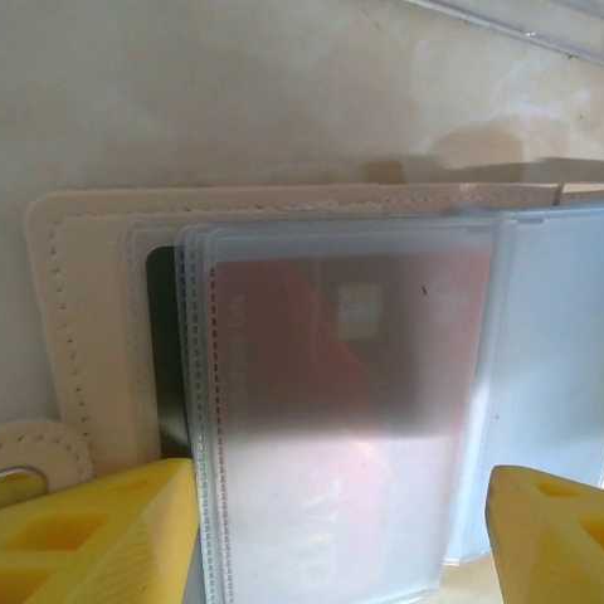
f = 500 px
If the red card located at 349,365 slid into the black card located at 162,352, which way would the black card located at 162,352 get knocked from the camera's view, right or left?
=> left
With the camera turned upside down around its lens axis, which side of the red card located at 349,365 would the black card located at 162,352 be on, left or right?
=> right
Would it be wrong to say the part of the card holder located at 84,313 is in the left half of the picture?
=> no
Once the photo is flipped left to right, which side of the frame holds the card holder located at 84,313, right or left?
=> right
